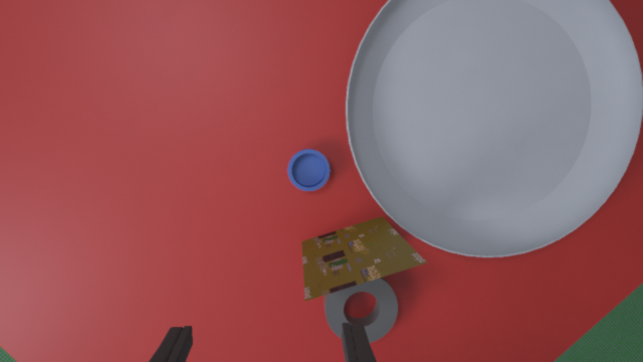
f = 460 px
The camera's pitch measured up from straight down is 7 degrees.
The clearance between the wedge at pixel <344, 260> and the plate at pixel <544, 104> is 0.005m.
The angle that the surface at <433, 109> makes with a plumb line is 90 degrees.
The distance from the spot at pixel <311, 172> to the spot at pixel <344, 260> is 0.106m.
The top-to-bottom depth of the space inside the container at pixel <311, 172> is 0.011m.
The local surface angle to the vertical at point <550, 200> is 66 degrees.
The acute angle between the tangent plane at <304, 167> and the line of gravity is 90 degrees.
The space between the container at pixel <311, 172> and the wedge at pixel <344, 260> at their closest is 0.043m.
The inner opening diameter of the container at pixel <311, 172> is 0.029m.
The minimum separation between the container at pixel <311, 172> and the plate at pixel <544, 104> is 0.023m.
